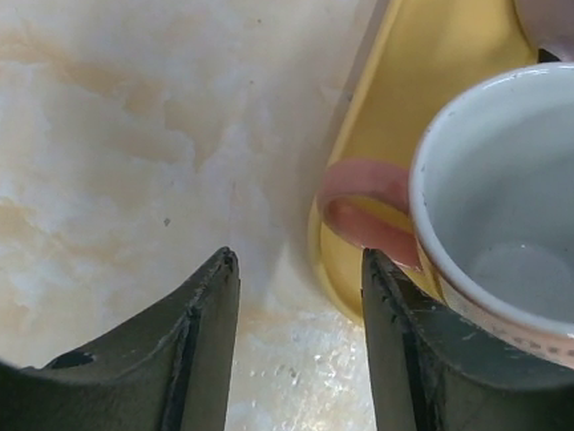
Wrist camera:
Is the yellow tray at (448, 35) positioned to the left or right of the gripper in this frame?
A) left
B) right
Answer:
B) right
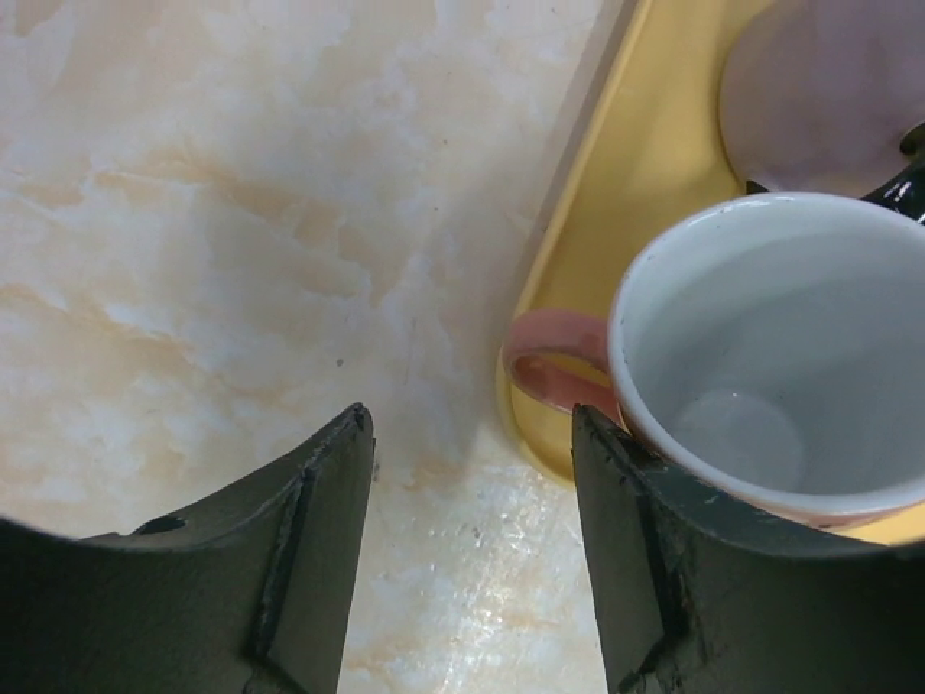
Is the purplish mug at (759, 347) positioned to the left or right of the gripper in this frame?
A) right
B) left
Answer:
A) right
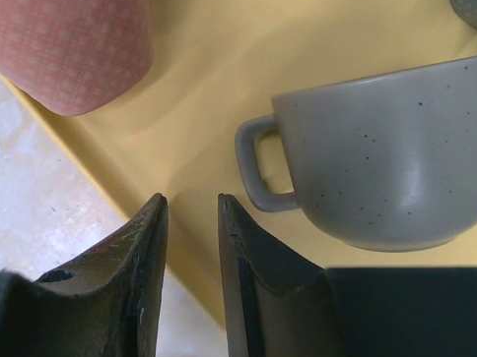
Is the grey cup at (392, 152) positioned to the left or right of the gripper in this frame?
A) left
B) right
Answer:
B) right
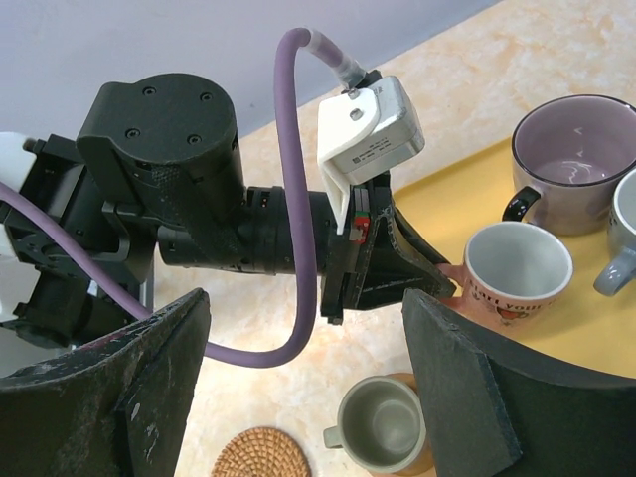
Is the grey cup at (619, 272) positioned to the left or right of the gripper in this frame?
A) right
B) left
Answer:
A) right
